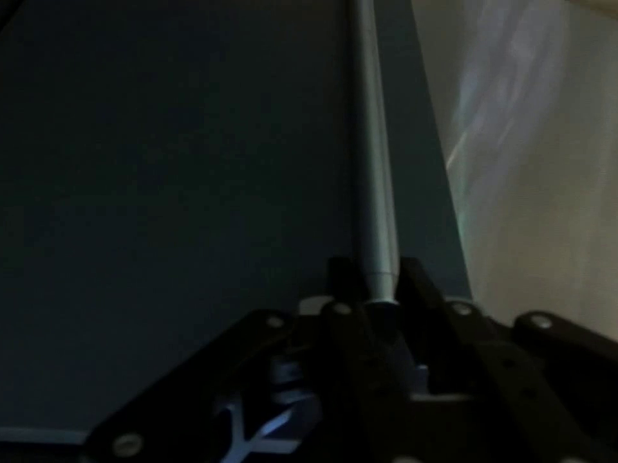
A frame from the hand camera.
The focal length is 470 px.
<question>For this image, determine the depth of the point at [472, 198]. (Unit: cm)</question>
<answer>40.0 cm.</answer>
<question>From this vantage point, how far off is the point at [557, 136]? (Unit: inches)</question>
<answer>20.3 in.</answer>
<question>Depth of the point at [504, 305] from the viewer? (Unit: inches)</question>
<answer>13.4 in.</answer>
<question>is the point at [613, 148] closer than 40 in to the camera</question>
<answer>Yes.</answer>
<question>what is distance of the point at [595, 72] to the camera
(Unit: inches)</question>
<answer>26.1 in.</answer>
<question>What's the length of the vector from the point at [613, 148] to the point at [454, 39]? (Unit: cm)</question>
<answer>21.7 cm.</answer>
